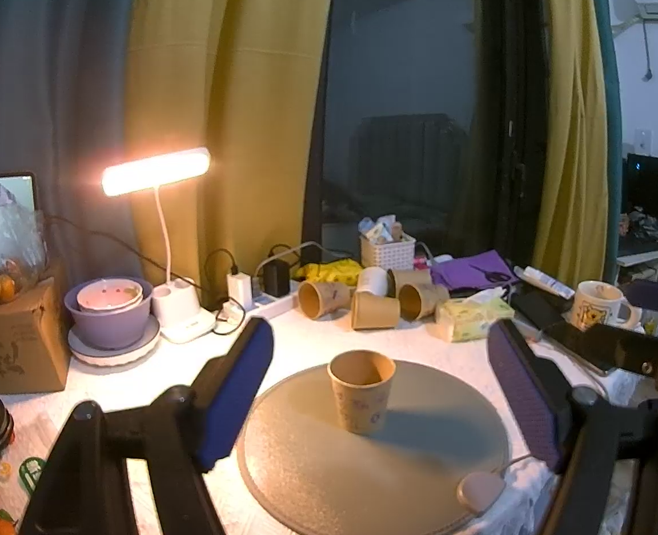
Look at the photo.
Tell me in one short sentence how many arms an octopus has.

An octopus has eight arms.

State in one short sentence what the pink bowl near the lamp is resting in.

The pink bowl is in a purple bowl.

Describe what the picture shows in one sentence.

A two-fingered gripper is open over a cluttered table by a window, with a paper cup standing on a round grey mat, more cups lying behind it, and a lit desk lamp on the left.

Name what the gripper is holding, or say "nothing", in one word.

Nothing

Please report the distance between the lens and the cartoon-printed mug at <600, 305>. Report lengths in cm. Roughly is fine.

around 47 centimetres

